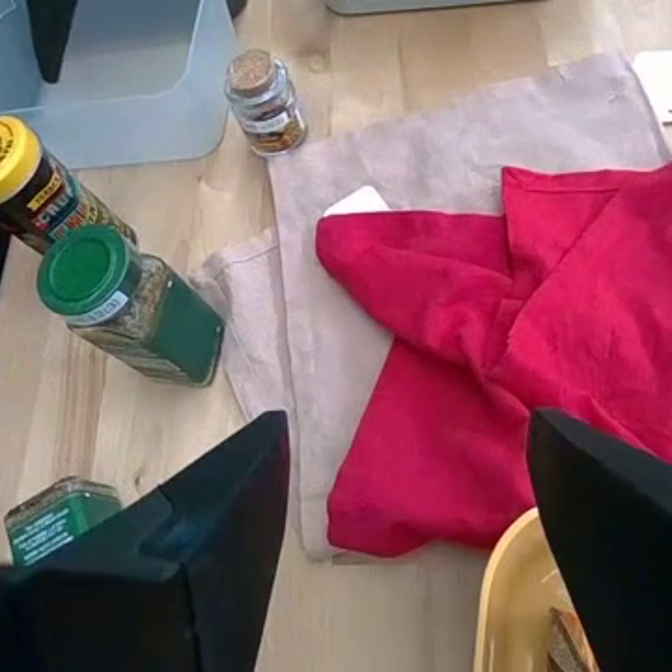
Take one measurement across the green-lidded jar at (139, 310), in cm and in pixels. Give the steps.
True size ≈ 10.7 cm
Edges: (49, 252), (217, 360)
Apparent size = √((217 - 49)² + (360 - 252)²) = 200 px
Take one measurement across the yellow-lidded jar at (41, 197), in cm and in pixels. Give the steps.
True size ≈ 4.4 cm
Edges: (9, 230), (67, 172)
Apparent size = √((67 - 9)² + (230 - 172)²) = 82 px
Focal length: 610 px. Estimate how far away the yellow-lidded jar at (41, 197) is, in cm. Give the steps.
Depth = focal length × true size / apparent size = 610 × 4.4 / 82 = 32.7 cm
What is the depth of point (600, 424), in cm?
27.4
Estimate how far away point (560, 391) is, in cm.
27.4
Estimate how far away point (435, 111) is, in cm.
38.5
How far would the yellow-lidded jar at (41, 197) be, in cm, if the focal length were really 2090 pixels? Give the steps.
Depth = focal length × true size / apparent size = 2090 × 4.4 / 82 = 112.1 cm
